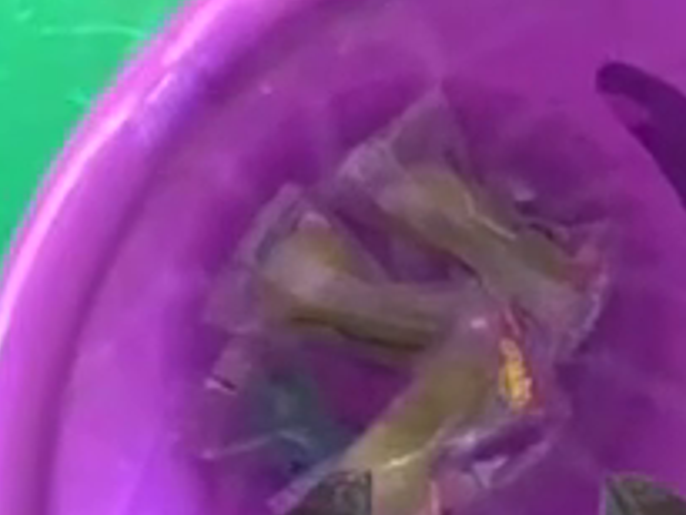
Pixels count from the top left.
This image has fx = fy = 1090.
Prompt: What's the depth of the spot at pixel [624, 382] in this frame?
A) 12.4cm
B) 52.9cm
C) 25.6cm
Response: C

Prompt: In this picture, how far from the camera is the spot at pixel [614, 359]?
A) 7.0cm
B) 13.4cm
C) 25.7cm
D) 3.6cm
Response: C

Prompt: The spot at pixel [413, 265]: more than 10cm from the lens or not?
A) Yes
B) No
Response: A

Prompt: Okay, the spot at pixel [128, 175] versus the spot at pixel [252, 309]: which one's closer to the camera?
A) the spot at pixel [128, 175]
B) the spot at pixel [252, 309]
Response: A

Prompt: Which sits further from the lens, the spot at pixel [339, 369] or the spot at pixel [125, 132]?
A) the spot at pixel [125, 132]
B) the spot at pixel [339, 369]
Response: B

